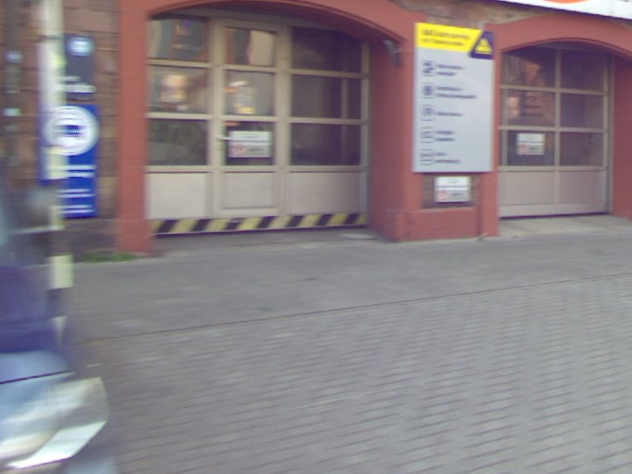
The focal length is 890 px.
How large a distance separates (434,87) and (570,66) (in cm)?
532

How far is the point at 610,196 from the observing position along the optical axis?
45.0ft

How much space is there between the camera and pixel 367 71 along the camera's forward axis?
452 inches

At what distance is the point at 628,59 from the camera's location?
13.1m

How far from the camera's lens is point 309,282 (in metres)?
8.03

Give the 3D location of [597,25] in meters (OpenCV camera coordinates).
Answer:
(3.94, -2.85, 11.88)

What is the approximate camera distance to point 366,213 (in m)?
11.7

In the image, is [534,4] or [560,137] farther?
[560,137]

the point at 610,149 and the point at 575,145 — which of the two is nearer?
the point at 610,149

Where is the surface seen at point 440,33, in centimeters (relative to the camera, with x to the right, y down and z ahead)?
(152, -240, 1068)

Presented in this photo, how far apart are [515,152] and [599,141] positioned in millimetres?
2071

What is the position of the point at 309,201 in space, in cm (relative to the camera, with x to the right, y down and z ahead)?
(-5, -43, 1130)

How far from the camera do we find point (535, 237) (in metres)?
10.9

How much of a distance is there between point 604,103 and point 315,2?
6075 millimetres

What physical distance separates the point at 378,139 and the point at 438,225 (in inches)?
52.4

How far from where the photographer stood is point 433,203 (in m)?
10.9

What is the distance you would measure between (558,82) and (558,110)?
1.55ft

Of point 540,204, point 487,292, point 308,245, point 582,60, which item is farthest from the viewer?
point 582,60

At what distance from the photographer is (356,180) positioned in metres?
11.6

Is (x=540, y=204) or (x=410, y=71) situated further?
(x=540, y=204)

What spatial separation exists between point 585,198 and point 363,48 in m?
4.50

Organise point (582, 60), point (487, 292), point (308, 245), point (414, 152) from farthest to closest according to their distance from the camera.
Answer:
point (582, 60) > point (414, 152) > point (308, 245) > point (487, 292)

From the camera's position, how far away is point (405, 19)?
34.3 feet
